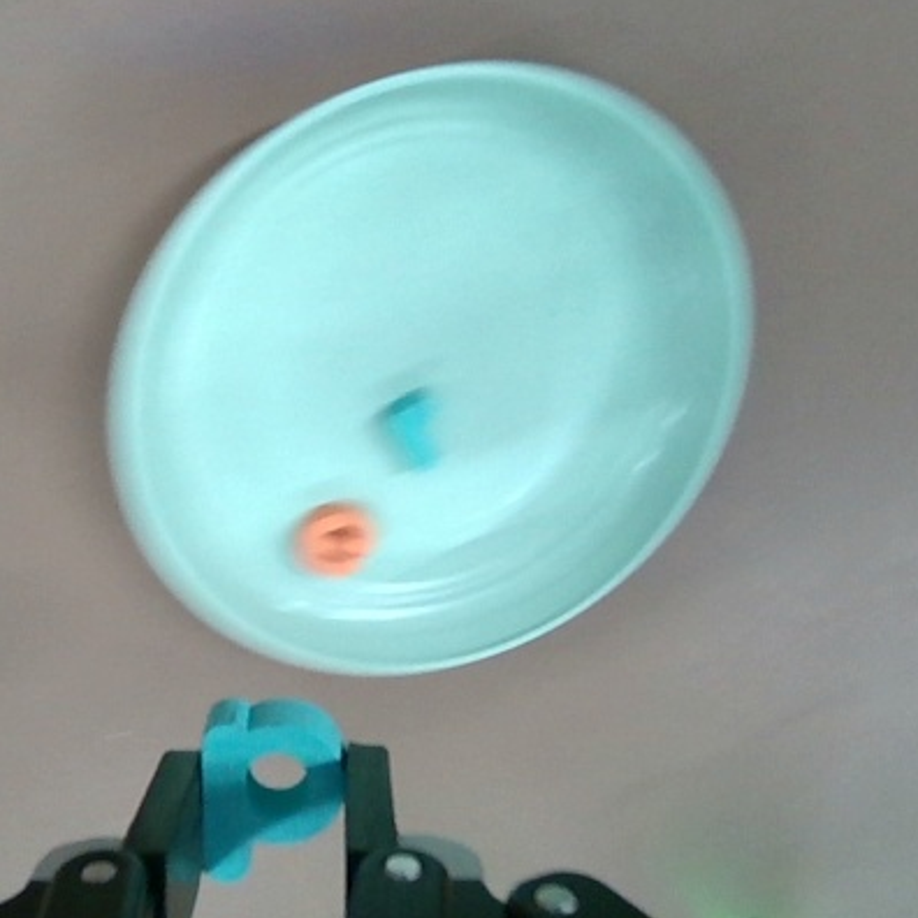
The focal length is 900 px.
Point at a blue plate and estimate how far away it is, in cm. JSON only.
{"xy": [453, 311], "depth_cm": 28.1}
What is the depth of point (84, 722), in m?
0.327
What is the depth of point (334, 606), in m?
0.317
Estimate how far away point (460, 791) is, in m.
0.391
